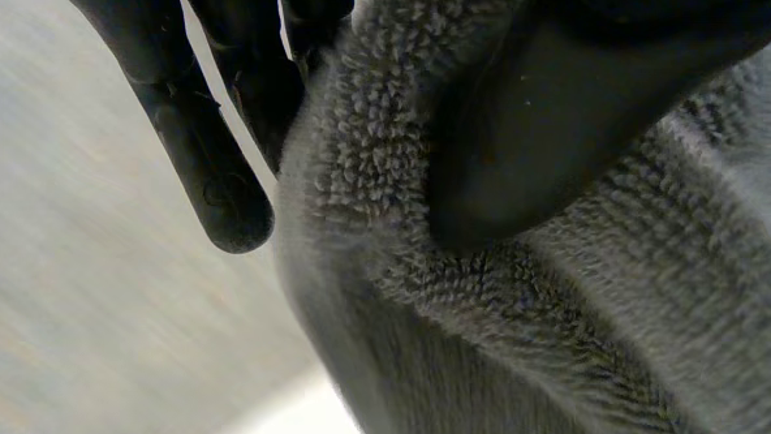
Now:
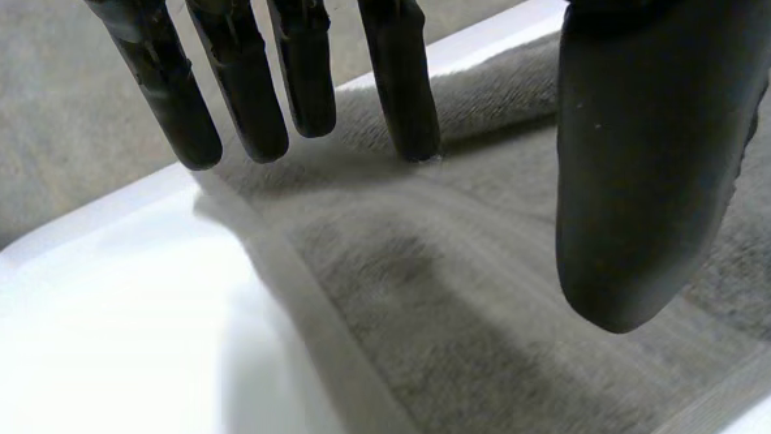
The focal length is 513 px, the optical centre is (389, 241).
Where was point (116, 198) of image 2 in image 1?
out of view
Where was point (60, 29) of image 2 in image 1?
out of view
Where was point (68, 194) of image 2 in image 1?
out of view
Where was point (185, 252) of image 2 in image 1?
out of view
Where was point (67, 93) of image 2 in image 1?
out of view
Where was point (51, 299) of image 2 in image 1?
out of view
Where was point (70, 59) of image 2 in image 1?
out of view
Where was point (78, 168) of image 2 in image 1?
out of view
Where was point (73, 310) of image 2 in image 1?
out of view
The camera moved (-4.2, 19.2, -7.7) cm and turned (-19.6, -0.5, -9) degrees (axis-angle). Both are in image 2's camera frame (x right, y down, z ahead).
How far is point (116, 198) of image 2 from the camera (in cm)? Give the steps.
In image 1: out of view, so can't triangulate
Estimated depth ≈ 59.9 cm
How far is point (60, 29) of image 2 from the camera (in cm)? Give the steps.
In image 1: out of view, so can't triangulate
Estimated depth ≈ 54.7 cm
